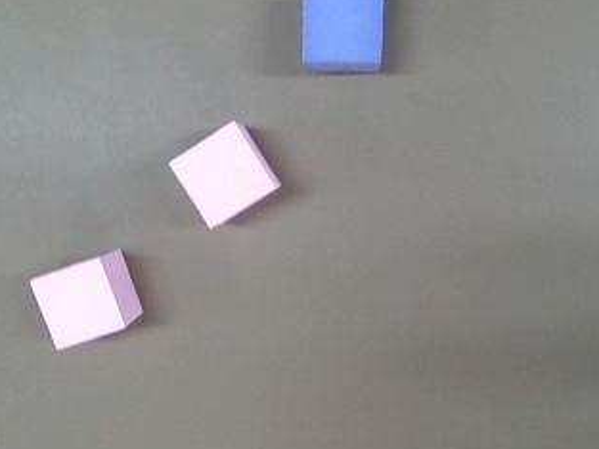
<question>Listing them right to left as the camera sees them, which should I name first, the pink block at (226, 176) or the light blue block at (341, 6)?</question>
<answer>the light blue block</answer>
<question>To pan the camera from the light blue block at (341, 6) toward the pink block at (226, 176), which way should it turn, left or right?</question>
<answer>left</answer>
